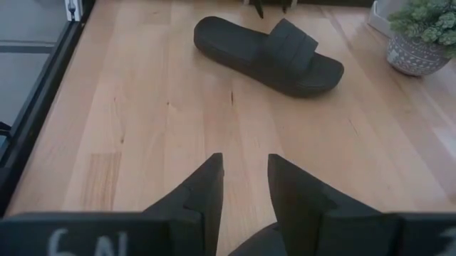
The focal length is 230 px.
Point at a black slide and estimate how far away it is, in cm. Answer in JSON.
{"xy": [276, 57], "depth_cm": 31.8}
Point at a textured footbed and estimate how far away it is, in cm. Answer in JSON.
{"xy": [230, 43], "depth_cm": 35.6}
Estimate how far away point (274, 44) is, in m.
0.320
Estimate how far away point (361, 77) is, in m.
0.390
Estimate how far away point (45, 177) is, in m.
0.240
